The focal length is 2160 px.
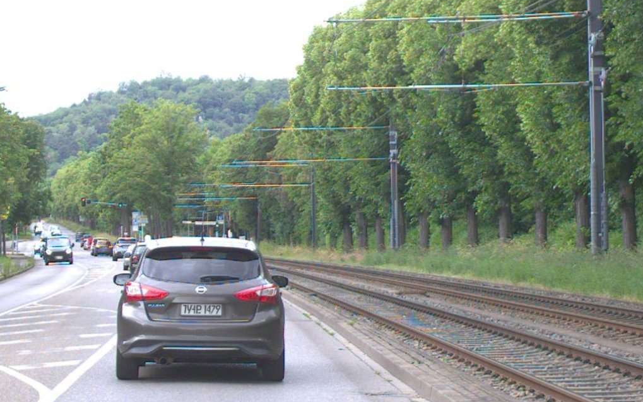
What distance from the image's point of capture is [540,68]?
74.7 m

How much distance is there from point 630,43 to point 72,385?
134 ft

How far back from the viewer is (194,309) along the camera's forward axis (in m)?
21.6

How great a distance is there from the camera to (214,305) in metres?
21.6

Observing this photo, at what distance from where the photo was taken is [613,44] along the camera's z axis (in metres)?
62.2

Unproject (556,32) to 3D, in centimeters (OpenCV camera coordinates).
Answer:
(724, -513, 6686)

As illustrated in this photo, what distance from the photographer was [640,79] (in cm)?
6616

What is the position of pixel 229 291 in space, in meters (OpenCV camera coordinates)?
(-0.93, 0.91, 21.67)

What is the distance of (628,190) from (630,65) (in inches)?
170

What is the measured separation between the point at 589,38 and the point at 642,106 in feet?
29.0

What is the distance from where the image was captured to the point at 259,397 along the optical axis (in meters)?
20.4

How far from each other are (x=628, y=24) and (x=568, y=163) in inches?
384

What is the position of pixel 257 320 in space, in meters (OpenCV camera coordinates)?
(-0.64, 1.19, 21.65)

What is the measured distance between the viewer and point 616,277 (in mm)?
53046

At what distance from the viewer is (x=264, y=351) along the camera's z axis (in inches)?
850

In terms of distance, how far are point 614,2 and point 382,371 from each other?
3958 centimetres

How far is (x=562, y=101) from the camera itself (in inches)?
2879
